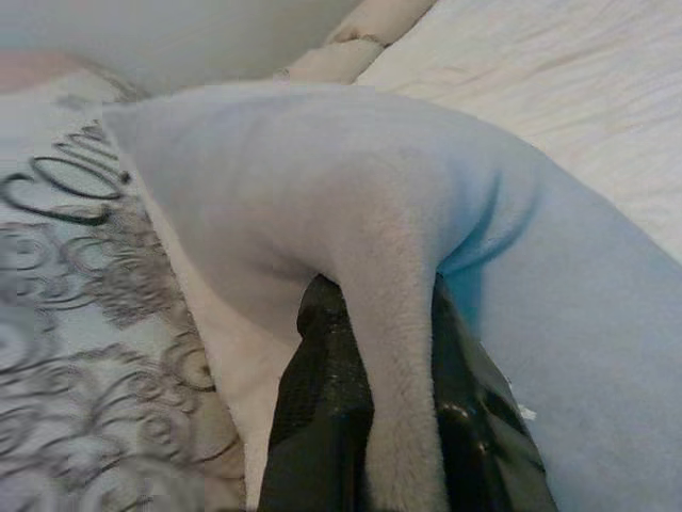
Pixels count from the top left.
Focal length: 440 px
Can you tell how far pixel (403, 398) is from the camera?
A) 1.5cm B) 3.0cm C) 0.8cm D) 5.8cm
D

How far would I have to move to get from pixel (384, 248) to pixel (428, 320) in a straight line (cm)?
1.3cm.

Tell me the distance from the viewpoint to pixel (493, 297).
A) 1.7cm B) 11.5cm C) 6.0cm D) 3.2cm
B

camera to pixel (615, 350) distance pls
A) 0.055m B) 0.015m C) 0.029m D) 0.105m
D

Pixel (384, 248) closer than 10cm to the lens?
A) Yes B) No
A

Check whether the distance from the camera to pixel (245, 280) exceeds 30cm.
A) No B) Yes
A

